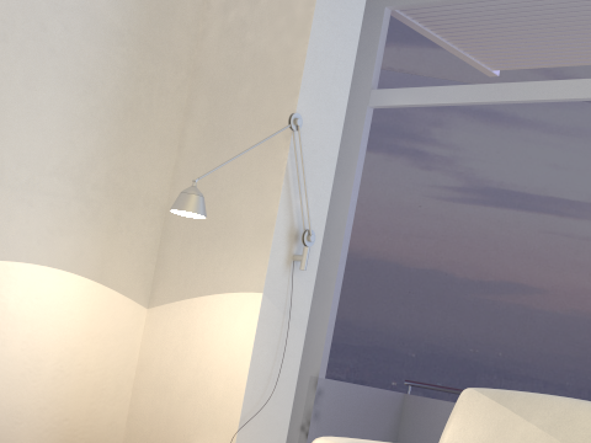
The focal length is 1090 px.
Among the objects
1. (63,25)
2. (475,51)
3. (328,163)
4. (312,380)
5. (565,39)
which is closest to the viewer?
(63,25)

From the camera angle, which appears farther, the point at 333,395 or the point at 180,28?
the point at 333,395

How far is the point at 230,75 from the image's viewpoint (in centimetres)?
524

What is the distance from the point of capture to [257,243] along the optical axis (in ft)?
16.1

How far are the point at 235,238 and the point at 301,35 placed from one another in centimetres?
95

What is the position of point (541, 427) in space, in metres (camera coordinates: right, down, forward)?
(0.87, 0.74, 3.97)

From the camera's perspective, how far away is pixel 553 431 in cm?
393

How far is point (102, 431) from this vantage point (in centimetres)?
506

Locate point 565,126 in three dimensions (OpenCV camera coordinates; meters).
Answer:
(2.70, -0.94, 11.50)

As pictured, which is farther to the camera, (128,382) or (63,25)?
(128,382)

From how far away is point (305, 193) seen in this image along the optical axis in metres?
4.90

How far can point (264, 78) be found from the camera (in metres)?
5.10

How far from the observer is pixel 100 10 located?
4950mm

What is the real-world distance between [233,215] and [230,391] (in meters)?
0.81

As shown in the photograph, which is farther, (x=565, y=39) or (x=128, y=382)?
(x=565, y=39)

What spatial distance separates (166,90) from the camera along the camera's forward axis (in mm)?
5289

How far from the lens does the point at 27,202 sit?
4.67 meters

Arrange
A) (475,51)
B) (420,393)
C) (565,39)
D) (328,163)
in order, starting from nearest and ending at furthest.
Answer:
1. (328,163)
2. (565,39)
3. (475,51)
4. (420,393)

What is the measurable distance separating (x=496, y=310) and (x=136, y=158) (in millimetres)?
6782

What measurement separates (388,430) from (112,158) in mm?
4192

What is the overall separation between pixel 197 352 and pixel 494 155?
23.0ft

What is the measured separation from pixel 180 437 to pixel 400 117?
7.03 m

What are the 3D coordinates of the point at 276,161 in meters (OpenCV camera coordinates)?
(-0.09, -0.27, 4.94)
